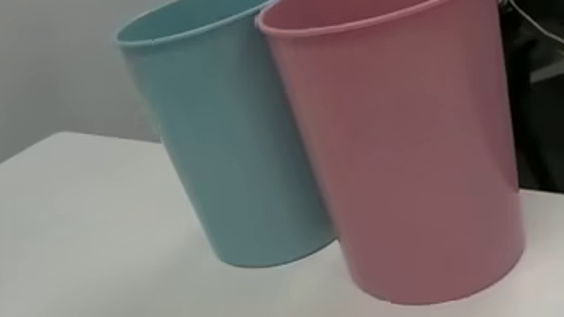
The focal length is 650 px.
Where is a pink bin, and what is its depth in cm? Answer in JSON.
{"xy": [401, 103], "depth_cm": 39.4}
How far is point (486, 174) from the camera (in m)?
0.437
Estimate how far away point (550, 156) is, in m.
2.177
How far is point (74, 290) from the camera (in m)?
0.635
